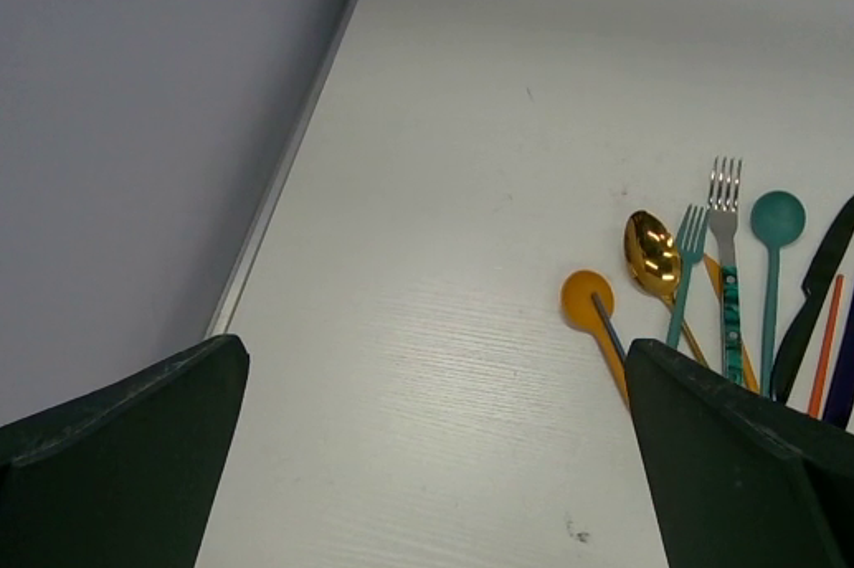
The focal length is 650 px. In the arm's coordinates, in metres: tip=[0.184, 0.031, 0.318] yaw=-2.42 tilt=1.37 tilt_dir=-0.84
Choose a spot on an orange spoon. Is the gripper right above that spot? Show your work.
Orange spoon: pixel (585, 302)
Spot straight below the gripper: (470, 523)
Offset right in the picture ~ 0.088 m
Offset up in the picture ~ 0.156 m
Picture right, in the arm's axes = (cos(yaw), sin(yaw)) = (cos(-2.42), sin(-2.42)) = (-0.751, -0.661)
Picture up, in the arm's axes = (-sin(yaw), cos(yaw)) = (0.661, -0.751)
Move = offset right * picture right + offset up * picture up = 0.088 * (-0.751, -0.661) + 0.156 * (0.661, -0.751) = (0.037, -0.175) m
New position = tip + move = (0.184, 0.031) + (0.037, -0.175) = (0.221, -0.144) m
Distance to move = sqrt(0.037**2 + (-0.175)**2) = 0.179 m
Lined up (within 0.02 m)? 0.179 >= 0.02, so no
